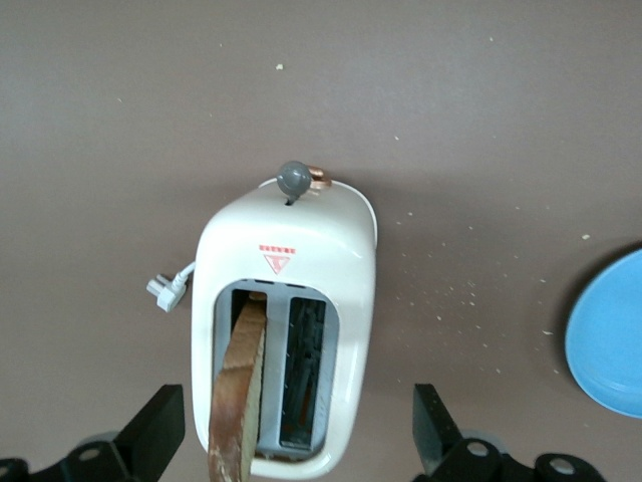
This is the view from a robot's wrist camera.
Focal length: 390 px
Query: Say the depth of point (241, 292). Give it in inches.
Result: 11.1in, roughly.
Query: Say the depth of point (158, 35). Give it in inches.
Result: 14.9in, roughly.
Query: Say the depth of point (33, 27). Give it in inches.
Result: 15.3in, roughly.
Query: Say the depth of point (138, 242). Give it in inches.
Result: 17.4in, roughly.
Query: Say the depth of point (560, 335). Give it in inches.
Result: 16.6in, roughly.
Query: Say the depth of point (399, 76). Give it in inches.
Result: 14.5in, roughly.
